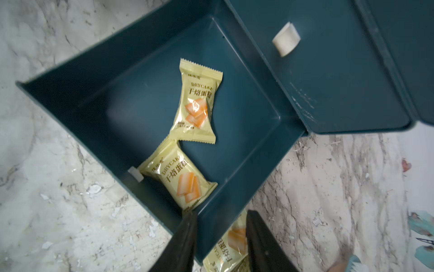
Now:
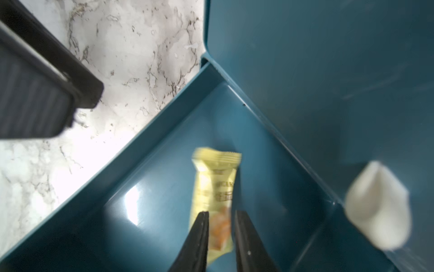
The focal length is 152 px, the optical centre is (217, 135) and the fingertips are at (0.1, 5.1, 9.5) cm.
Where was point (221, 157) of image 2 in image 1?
[205, 71]
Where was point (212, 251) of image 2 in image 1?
[191, 125]
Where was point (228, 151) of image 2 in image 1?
[211, 68]
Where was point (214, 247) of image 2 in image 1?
[193, 124]
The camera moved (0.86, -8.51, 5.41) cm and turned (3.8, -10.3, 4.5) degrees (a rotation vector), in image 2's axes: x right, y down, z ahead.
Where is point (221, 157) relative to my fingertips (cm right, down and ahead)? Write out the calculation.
Match in image 1: (205, 71)
Lens distortion: small, but non-square pixels can throw off triangulation
Estimated depth ≈ 13.7 cm
Right of the camera = (x − centre x) × depth ÷ focal length = (221 − 217) × 13.7 ÷ 152 = 0.4 cm
Down from the camera = (y − centre y) × depth ÷ focal length = (157 − 135) × 13.7 ÷ 152 = 2.0 cm
Offset = (right, down, depth) − fingertips = (0.4, 2.0, 13.7) − (0.1, 5.1, 9.5) = (0.3, -3.1, 4.2) cm
Between the fingers? no
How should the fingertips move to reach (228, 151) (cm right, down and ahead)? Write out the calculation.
Match in image 1: (211, 68)
Lens distortion: small, but non-square pixels can throw off triangulation
Estimated depth ≈ 16.0 cm
Right of the camera ≈ 1.2 cm
Down from the camera ≈ 1.5 cm
Offset = (right, down, depth) − fingertips = (1.2, 1.5, 16.0) − (0.1, 5.1, 9.5) = (1.1, -3.6, 6.5) cm
Between the fingers? no
